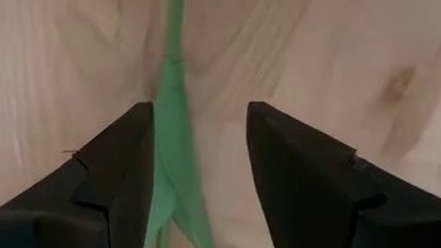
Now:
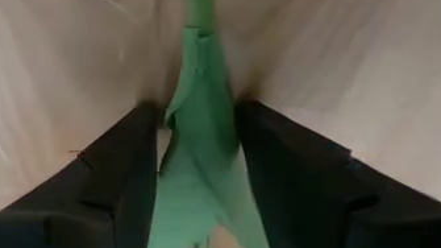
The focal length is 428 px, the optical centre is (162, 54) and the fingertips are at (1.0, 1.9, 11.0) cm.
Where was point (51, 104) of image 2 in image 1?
[64, 119]
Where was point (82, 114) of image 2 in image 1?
[85, 125]
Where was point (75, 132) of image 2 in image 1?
[78, 141]
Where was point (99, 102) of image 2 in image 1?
[99, 115]
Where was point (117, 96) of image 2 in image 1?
[114, 110]
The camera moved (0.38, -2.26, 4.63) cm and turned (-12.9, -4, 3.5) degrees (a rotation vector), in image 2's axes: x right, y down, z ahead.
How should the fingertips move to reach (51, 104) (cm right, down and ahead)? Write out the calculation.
In image 1: (64, 119)
Lens distortion: small
Corrected for the turn = (64, 119) rotated by (12.9, 4, -3.5) degrees = (97, 27)
Parallax in y = 27 − 104 = -77 px
Pixels from centre = 27 − 54 = -27 px
Depth = (focal length × move down − pixels from centre × move ahead) / parallax = (428 × (-2.26) − (-27) × 4.63) / (-77) = (-967.28 − (-125.01)) / (-77) = -842.27 / (-77) = 10.9 cm
Right of the camera = (x − centre x) × depth / focal length = (51 − 162) × 10.9 / 428 = -2.8 cm
Down from the camera = (y − centre y) × depth / focal length = (104 − 54) × 10.9 / 428 = 1.3 cm
From the fingertips = (right, down, depth) − fingertips = (-2.8, 1.3, 10.9) − (1.0, 1.9, 11.0) = (-3.8, -0.6, -0.1) cm
Would closing now pinch that exact spot? maybe
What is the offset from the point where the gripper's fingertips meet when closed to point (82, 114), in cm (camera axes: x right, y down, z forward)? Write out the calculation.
In image 1: (85, 125)
Lens distortion: small
Corrected for the turn = (85, 125) rotated by (12.9, 4, -3.5) degrees = (118, 31)
Parallax in y = 31 − 114 = -83 px
Pixels from centre = 31 − 54 = -23 px
Depth = (focal length × move down − pixels from centre × move ahead) / parallax = (428 × (-2.26) − (-23) × 4.63) / (-83) = (-967.28 − (-106.49)) / (-83) = -860.79 / (-83) = 10.4 cm
Right of the camera = (x − centre x) × depth / focal length = (82 − 162) × 10.4 / 428 = -1.9 cm
Down from the camera = (y − centre y) × depth / focal length = (114 − 54) × 10.4 / 428 = 1.5 cm
From the fingertips = (right, down, depth) − fingertips = (-1.9, 1.5, 10.4) − (1.0, 1.9, 11.0) = (-2.9, -0.4, -0.6) cm
Would closing now pinch that exact spot? maybe
